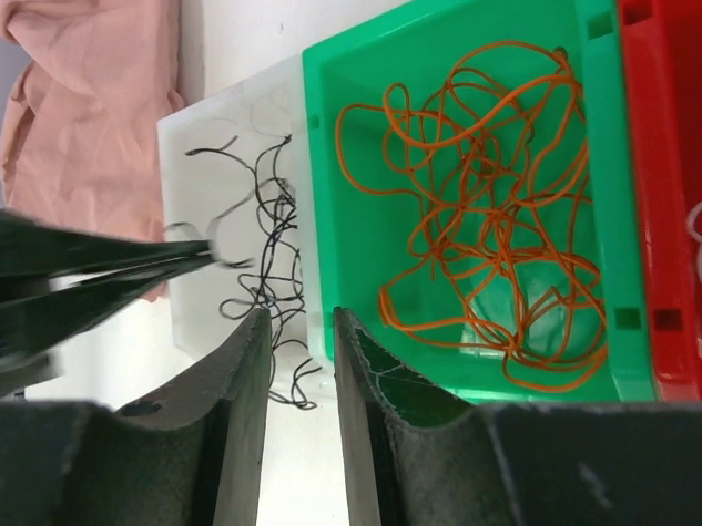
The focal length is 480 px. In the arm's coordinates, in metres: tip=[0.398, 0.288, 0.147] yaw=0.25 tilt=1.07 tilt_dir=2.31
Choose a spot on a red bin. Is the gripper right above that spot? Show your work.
Red bin: at (658, 127)
Spot straight below the gripper: (461, 293)
Error right in the image ~ 0.087 m
Error up in the image ~ 0.054 m
Image right, in the arm's axes = (cos(yaw), sin(yaw)) = (cos(0.25), sin(0.25)) = (0.969, 0.247)
Image up, in the arm's axes = (-sin(yaw), cos(yaw)) = (-0.247, 0.969)
Move = error right * image right + error up * image up = 0.087 * (0.969, 0.247) + 0.054 * (-0.247, 0.969) = (0.071, 0.074) m
Goal = tip + move = (0.398, 0.288) + (0.071, 0.074) = (0.469, 0.362) m
Length of the move = sqrt(0.071**2 + 0.074**2) = 0.103 m
Lined up (within 0.02 m)? 0.103 >= 0.02, so no
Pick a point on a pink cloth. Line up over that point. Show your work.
Pink cloth: at (87, 116)
Spot straight below the gripper: (461, 293)
Error right in the image ~ -0.394 m
Error up in the image ~ 0.167 m
Image right, in the arm's axes = (cos(yaw), sin(yaw)) = (cos(0.25), sin(0.25)) = (0.969, 0.247)
Image up, in the arm's axes = (-sin(yaw), cos(yaw)) = (-0.247, 0.969)
Move = error right * image right + error up * image up = -0.394 * (0.969, 0.247) + 0.167 * (-0.247, 0.969) = (-0.423, 0.065) m
Goal = tip + move = (0.398, 0.288) + (-0.423, 0.065) = (-0.025, 0.353) m
Length of the move = sqrt((-0.423)**2 + 0.065**2) = 0.428 m
Lined up before the move (within 0.02 m)? 0.428 >= 0.02, so no
